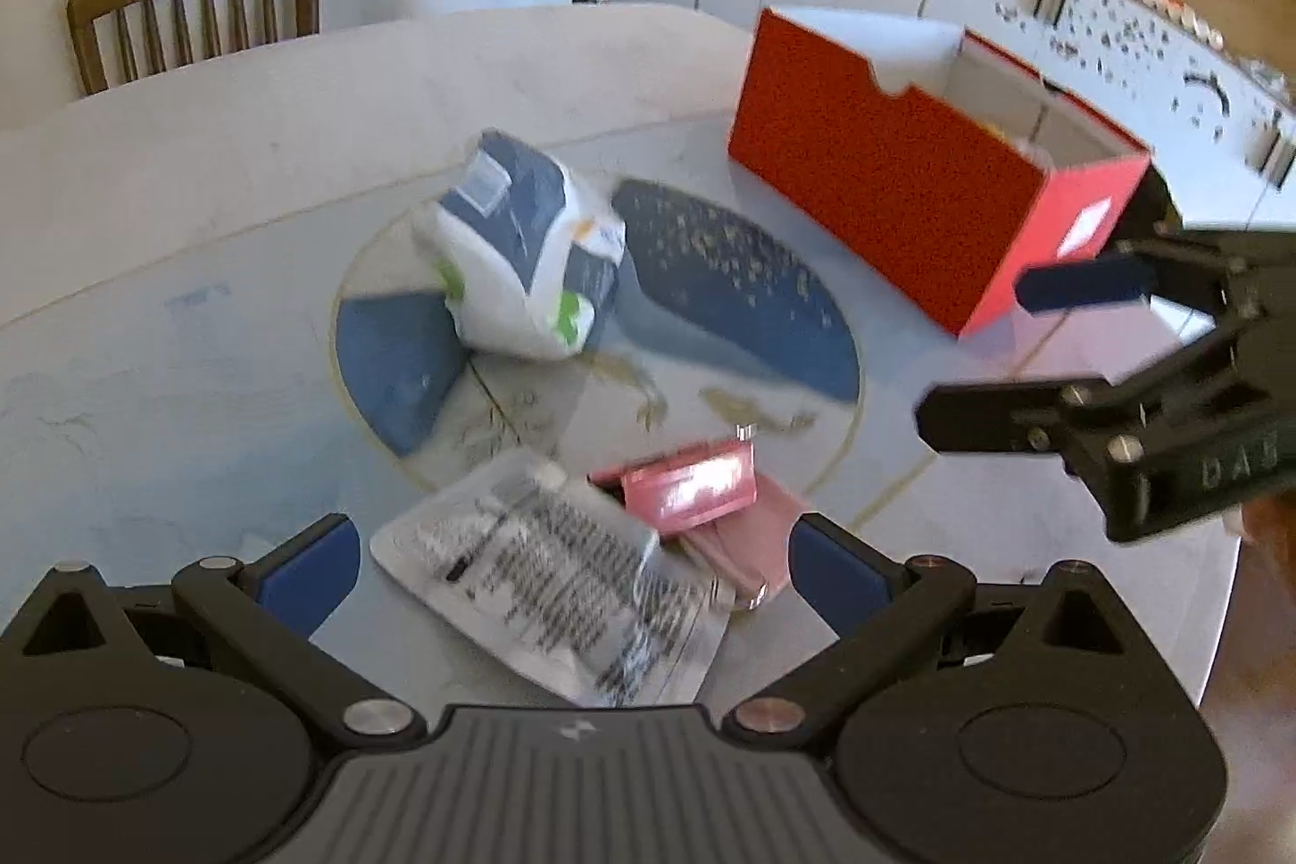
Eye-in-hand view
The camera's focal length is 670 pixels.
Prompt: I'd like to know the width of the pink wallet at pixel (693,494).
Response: 2.7 cm

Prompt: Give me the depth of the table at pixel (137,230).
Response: 31.8 cm

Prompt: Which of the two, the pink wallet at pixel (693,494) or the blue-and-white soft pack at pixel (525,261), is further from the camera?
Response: The blue-and-white soft pack

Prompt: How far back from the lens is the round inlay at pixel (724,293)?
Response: 32.8 cm

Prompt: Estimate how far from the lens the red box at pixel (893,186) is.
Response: 33.0 cm

